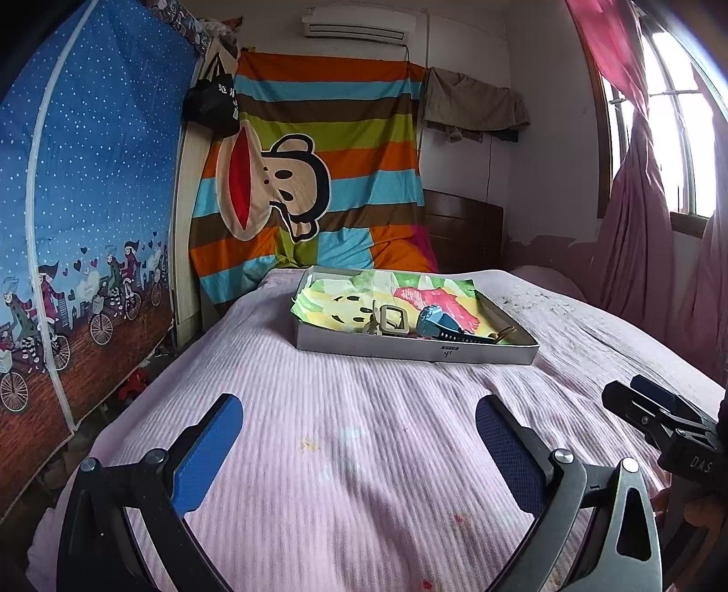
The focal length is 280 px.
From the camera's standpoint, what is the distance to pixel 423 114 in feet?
4.782

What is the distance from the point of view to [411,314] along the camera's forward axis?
18.02 inches

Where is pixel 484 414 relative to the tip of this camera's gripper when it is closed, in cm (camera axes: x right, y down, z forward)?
(5.0, 0.4, -3.1)

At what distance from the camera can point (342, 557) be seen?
0.356 ft

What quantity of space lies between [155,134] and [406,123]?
56.68 inches

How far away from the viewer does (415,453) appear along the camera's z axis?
18.7 cm

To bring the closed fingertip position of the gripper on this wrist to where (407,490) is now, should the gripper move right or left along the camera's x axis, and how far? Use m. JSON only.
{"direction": "right", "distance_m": 0.031}

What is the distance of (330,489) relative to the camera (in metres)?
0.147

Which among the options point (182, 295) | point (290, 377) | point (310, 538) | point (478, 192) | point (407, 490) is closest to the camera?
point (310, 538)

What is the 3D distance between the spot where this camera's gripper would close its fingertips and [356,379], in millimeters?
142

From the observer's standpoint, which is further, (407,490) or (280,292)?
(280,292)

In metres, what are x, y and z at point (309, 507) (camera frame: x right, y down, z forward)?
(-0.028, 0.106, 0.129)

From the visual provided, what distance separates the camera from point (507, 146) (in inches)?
62.50

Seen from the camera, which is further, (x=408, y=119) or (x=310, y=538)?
(x=408, y=119)

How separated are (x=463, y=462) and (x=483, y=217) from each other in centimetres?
188.0

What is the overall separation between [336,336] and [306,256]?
108.9cm

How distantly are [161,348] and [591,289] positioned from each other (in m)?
2.106

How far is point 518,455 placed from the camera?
0.072m

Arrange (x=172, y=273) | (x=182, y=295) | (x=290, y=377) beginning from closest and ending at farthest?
(x=290, y=377), (x=172, y=273), (x=182, y=295)

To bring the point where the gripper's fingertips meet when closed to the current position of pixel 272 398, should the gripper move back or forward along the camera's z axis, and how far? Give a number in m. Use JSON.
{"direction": "forward", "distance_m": 0.075}

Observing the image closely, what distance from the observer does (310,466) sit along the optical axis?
0.517 ft

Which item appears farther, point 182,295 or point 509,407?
point 182,295

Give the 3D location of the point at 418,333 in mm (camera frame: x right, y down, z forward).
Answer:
(81, 22, 382)

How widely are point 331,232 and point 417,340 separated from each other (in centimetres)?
119.6

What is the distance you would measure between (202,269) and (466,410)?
53.23 inches

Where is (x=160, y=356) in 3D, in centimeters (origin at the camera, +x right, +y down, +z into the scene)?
(-96.3, 18.9, 109.7)

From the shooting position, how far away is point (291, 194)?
1388mm
